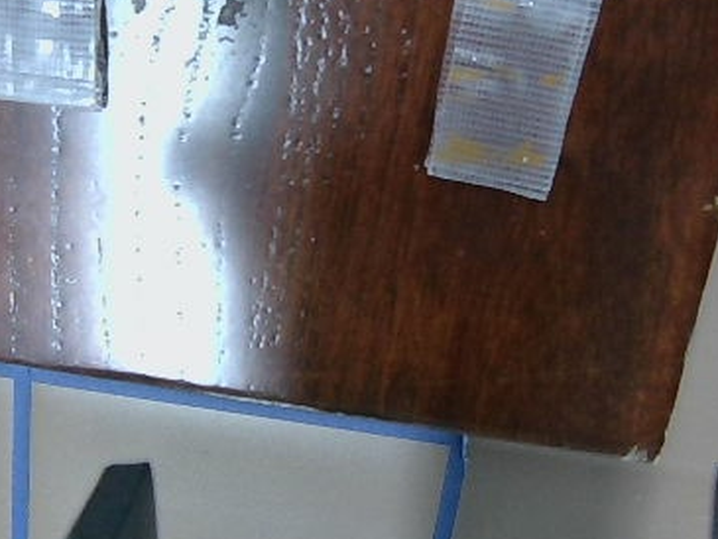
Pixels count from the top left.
Of the spot at pixel (38, 345) and the spot at pixel (703, 345), nearest the camera position is the spot at pixel (38, 345).
The distance from the camera to the cabinet seen at (298, 14) is 211mm.
The depth of the spot at pixel (181, 536) is 519mm.
